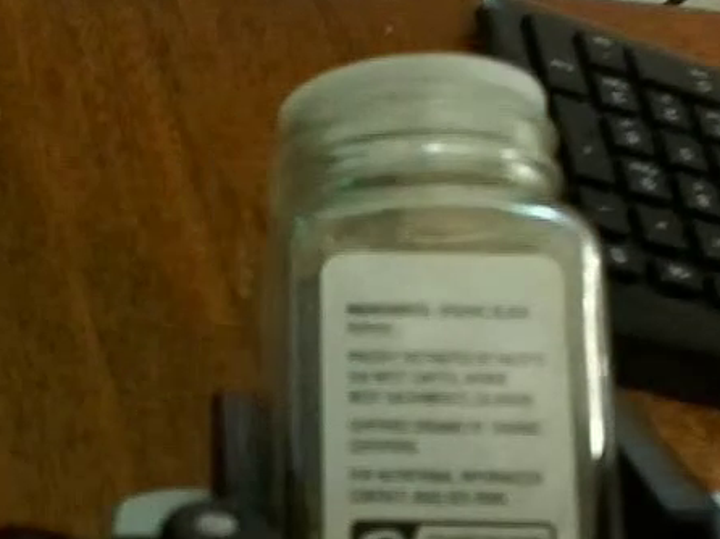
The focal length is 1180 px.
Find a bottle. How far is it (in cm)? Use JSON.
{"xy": [436, 286], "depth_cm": 15.0}
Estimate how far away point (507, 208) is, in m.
0.154
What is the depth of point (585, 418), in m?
0.146
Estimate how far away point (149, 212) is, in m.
0.295
